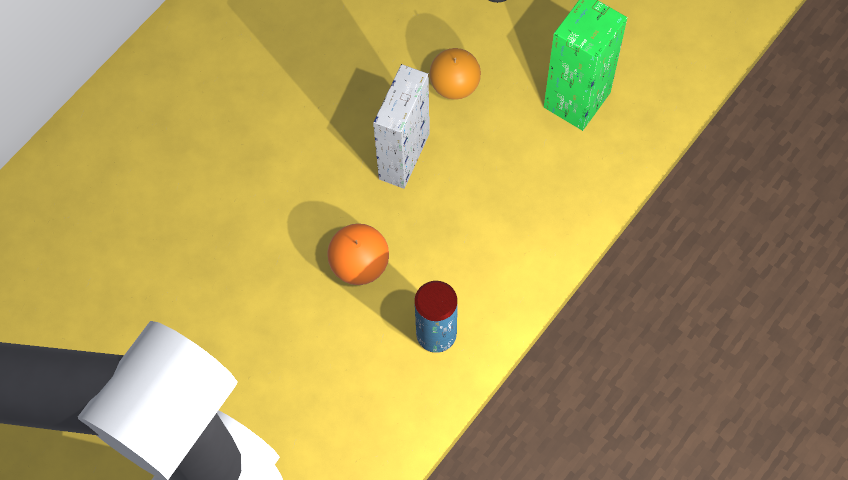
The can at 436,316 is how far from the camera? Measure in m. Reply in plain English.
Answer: Maybe 1.78 metres.
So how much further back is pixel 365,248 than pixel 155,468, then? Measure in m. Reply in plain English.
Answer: Depth difference is 0.51 metres.
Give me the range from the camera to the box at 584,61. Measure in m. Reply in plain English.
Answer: That's 1.86 metres.
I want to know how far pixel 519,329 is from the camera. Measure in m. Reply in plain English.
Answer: That's 1.92 metres.
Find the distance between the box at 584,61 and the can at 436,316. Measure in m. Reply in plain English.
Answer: 0.38 metres
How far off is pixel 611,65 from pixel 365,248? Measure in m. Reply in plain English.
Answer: approx 0.41 metres
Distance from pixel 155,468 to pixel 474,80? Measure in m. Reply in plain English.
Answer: Close to 0.83 metres.
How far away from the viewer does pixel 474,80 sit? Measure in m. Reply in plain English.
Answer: The depth is 2.00 metres.
